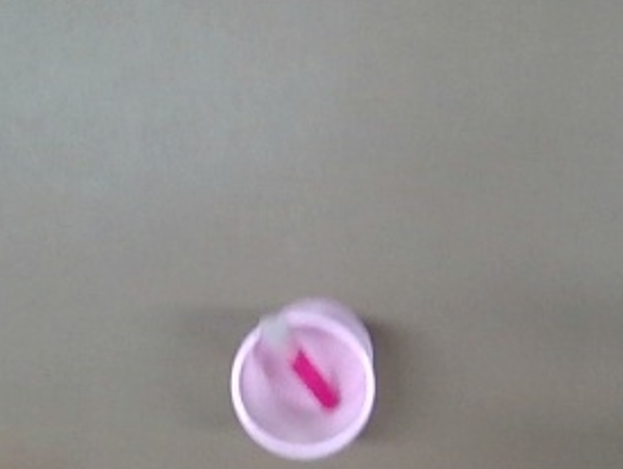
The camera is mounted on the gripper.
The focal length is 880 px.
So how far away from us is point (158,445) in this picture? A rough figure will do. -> 0.66 meters
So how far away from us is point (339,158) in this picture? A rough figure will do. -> 0.64 meters
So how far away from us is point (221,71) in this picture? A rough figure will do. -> 0.64 meters
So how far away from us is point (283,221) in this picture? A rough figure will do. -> 0.64 meters
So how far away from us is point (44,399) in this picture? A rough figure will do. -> 0.67 meters
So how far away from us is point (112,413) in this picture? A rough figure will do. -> 0.66 meters
